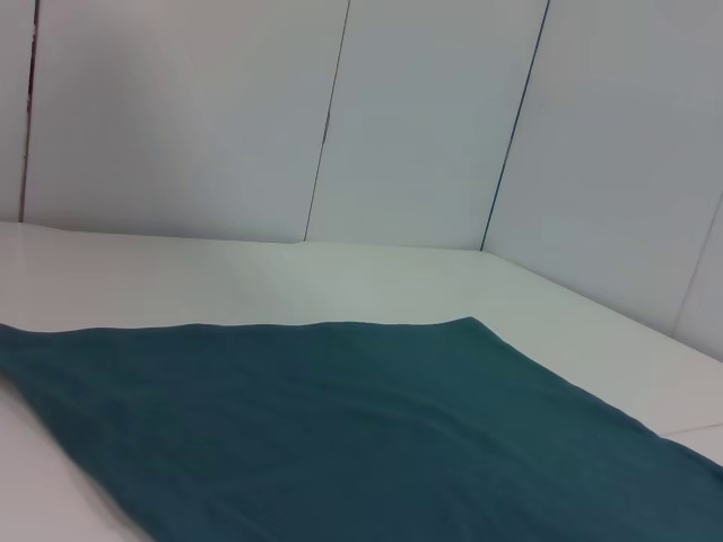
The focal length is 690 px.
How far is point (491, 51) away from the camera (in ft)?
3.652

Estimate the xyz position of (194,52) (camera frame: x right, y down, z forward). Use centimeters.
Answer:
(-20.2, -28.3, 88.1)

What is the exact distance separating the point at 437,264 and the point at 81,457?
74.9 cm

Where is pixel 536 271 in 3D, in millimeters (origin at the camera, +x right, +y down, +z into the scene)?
(311, -6, 1178)

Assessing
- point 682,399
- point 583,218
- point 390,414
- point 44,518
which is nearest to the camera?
point 44,518

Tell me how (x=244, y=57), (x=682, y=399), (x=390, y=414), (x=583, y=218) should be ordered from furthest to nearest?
(x=583, y=218) > (x=244, y=57) > (x=682, y=399) > (x=390, y=414)

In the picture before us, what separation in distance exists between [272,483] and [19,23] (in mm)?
631

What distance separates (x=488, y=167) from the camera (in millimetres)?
1201

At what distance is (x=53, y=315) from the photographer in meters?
0.621

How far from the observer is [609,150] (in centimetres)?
106.1

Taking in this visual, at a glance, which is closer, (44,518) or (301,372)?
(44,518)

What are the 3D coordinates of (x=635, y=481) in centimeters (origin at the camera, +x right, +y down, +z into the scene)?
(22.0, 16.2, 54.4)

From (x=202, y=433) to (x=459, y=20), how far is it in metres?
0.810

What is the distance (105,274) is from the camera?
2.455 ft

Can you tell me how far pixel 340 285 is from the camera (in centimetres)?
88.8

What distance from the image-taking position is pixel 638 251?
3.356 ft

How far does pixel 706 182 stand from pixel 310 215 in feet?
1.821

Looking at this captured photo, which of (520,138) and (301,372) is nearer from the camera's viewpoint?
(301,372)

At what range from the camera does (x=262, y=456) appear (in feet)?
1.533

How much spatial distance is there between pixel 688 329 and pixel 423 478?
0.637 m

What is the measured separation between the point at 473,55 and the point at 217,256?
1.739 feet

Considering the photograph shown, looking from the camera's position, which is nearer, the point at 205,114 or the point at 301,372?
the point at 301,372

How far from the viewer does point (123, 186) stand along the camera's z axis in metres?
0.897
